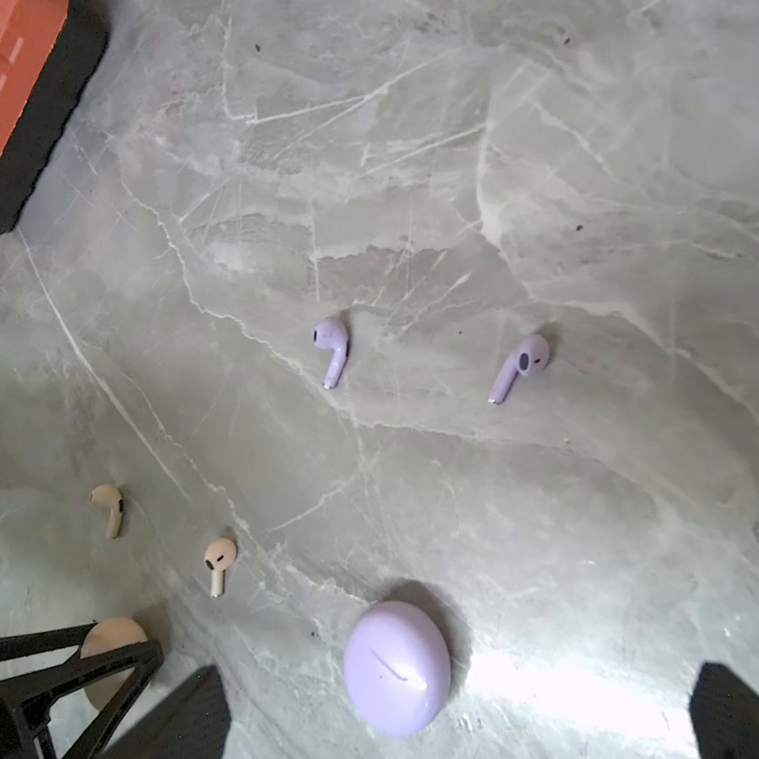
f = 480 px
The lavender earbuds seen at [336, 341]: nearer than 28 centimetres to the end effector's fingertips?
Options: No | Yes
Yes
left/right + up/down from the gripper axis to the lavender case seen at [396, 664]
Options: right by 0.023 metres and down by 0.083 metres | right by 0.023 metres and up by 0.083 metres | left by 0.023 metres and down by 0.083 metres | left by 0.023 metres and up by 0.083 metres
left by 0.023 metres and down by 0.083 metres
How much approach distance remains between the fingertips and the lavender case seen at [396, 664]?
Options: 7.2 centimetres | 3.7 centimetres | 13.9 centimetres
7.2 centimetres
